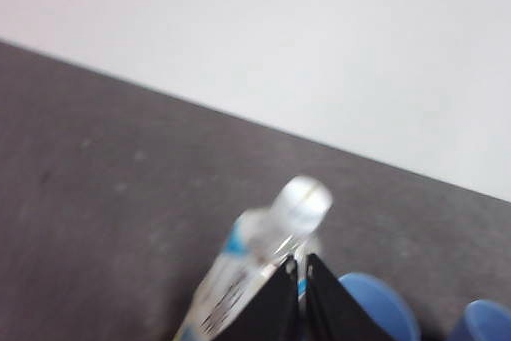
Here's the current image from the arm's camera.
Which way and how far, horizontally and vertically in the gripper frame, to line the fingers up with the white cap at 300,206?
0.1 in to the left, then 1.9 in down
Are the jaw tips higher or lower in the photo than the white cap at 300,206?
Lower
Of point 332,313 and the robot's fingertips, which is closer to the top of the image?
The robot's fingertips
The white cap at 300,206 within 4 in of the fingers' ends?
Nope
